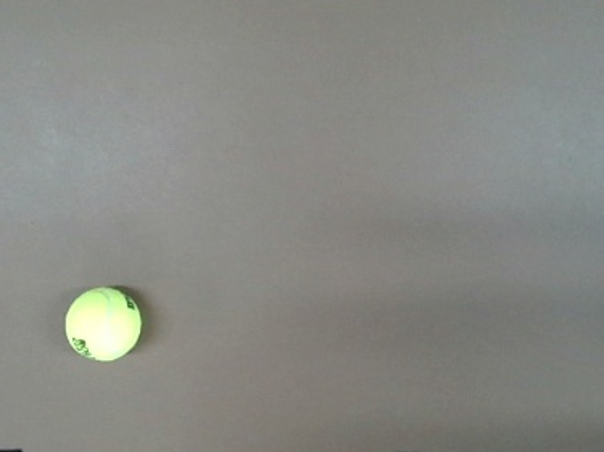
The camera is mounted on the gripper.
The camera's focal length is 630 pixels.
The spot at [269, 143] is 0.0 centimetres above the floor.
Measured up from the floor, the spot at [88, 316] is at 5.4 centimetres.
